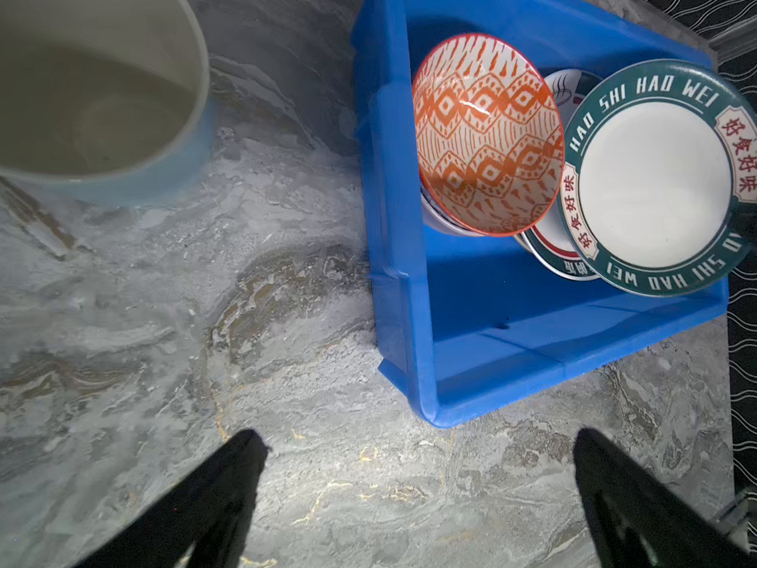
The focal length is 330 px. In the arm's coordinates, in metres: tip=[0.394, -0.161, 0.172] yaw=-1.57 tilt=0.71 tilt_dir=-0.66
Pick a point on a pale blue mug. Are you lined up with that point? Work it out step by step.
Pale blue mug: pixel (73, 85)
Spot straight below the gripper: (311, 350)
Gap right in the image ~ -0.129 m
Gap up in the image ~ 0.144 m
Image right, in the arm's axes = (cos(yaw), sin(yaw)) = (cos(-1.57), sin(-1.57)) = (0.001, -1.000)
Image up, in the arm's axes = (-sin(yaw), cos(yaw)) = (1.000, 0.001)
Move = gap right * image right + gap up * image up = -0.129 * (0.001, -1.000) + 0.144 * (1.000, 0.001) = (0.144, 0.129) m
New position = tip + move = (0.394, -0.161) + (0.144, 0.129) = (0.538, -0.032) m
Length of the move = sqrt(0.144**2 + 0.129**2) = 0.193 m
Lined up (within 0.02 m)? 0.193 >= 0.02, so no
